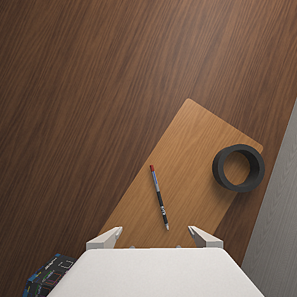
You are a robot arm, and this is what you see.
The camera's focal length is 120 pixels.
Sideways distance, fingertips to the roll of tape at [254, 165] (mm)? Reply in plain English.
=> Measured sideways from the fingers, the position of the roll of tape at [254, 165] is 214 millimeters right.
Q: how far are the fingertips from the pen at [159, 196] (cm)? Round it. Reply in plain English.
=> The distance from the fingertips to the pen at [159, 196] is 12 centimeters.
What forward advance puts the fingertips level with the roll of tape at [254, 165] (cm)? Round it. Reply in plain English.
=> The gripper's remaining advance to be level with the roll of tape at [254, 165] is 12 centimeters.
